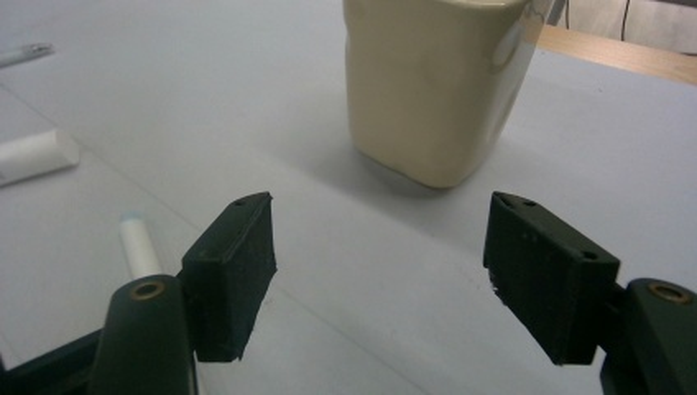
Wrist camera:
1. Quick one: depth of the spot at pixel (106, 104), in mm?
Approx. 282mm.
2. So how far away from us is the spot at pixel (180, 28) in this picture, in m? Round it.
Approx. 0.37m.
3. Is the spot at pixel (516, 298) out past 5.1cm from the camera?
Yep.
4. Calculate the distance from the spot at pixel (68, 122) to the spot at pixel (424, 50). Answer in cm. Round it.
Approx. 27cm.
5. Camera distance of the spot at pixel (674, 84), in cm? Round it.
Approx. 27cm.
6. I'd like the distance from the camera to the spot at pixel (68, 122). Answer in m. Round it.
Approx. 0.27m.
